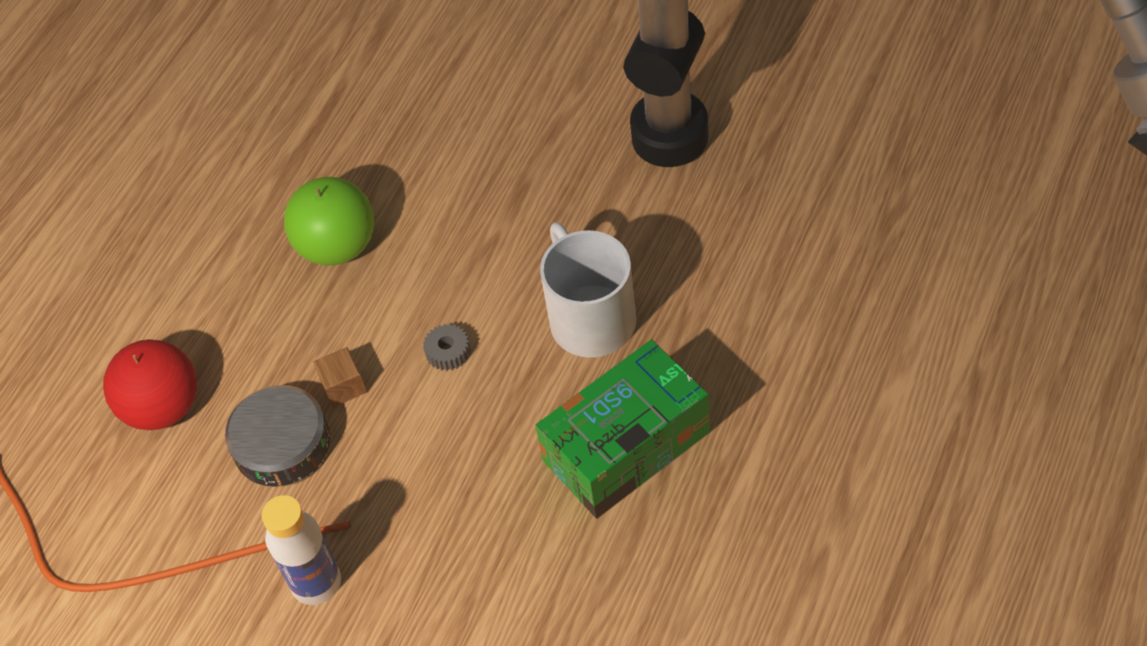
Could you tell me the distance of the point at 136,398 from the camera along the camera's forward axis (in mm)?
1435

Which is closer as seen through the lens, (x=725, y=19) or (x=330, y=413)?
(x=330, y=413)

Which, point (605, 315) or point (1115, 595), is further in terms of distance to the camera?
point (605, 315)

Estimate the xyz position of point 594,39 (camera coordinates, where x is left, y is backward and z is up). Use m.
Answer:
(-0.021, -1.698, 0.283)

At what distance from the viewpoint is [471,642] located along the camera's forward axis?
1.352 m

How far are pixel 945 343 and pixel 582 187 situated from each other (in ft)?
1.210

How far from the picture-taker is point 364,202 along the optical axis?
1539mm

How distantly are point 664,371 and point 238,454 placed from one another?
365 mm

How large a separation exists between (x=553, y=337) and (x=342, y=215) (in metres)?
0.218

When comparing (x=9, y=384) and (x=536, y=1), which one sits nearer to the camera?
(x=9, y=384)

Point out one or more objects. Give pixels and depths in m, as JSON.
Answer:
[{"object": "mug", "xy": [587, 279], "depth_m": 1.520}, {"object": "box", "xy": [623, 428], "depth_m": 1.374}]

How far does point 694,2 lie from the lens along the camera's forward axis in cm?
171.5

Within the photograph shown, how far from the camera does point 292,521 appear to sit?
1.288 metres

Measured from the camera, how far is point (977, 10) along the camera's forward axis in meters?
1.675

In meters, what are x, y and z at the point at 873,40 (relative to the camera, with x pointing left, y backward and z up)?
(-0.294, -1.665, 0.277)

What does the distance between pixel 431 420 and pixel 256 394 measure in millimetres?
152

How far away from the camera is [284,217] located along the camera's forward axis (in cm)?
154.0

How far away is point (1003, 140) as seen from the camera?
5.192ft
